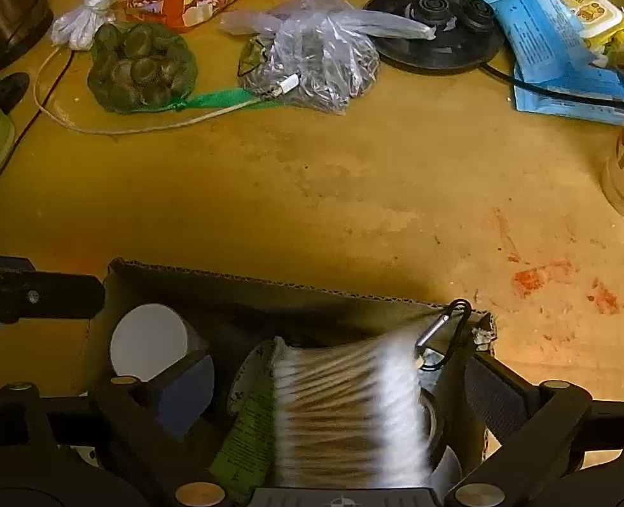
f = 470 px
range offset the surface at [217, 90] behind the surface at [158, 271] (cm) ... 17.1
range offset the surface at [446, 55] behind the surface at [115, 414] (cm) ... 32.9
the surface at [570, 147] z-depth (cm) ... 36.4
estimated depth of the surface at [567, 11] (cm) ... 38.6
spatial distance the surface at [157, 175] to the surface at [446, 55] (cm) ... 28.8
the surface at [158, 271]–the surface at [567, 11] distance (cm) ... 44.5
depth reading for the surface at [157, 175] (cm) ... 40.7
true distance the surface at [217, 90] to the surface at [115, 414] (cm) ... 41.7
